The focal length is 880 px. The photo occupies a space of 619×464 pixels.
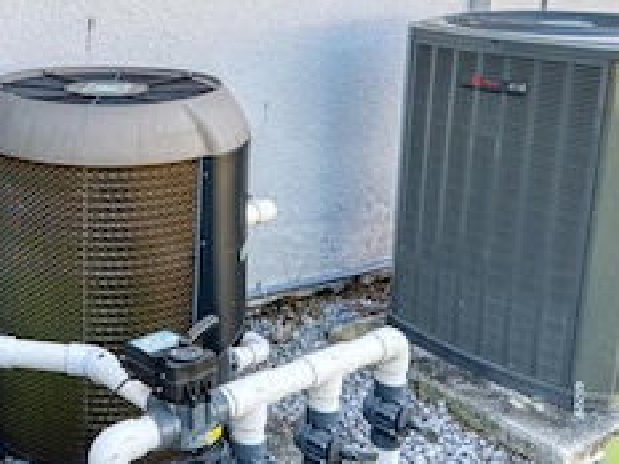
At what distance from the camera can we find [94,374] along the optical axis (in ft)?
5.74

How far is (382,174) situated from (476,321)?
3.44 feet

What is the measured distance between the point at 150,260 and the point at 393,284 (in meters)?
1.29

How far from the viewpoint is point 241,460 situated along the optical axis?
173 centimetres

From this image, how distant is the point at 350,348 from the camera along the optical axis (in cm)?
194

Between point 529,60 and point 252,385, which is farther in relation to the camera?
point 529,60

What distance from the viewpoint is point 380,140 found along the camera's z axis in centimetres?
377

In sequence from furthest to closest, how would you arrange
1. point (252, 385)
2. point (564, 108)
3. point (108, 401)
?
point (564, 108) > point (108, 401) > point (252, 385)

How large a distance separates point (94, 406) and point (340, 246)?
5.90 ft

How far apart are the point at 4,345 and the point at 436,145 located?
1.58 meters

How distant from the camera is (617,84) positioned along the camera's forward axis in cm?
250

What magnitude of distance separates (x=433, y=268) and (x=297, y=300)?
2.57ft

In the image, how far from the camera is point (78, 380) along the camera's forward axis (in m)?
2.08

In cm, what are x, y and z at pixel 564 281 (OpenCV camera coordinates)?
(69, 13, 273)

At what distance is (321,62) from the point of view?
340 centimetres

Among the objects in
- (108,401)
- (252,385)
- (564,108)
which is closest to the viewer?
(252,385)

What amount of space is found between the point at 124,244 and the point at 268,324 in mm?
1452

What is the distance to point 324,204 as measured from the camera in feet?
11.9

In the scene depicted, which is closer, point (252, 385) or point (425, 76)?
point (252, 385)

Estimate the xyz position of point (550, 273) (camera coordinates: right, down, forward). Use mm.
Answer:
(660, 111, 2746)

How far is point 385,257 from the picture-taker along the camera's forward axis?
4009 millimetres

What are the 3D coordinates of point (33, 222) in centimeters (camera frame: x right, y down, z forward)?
(-66, -2, 201)
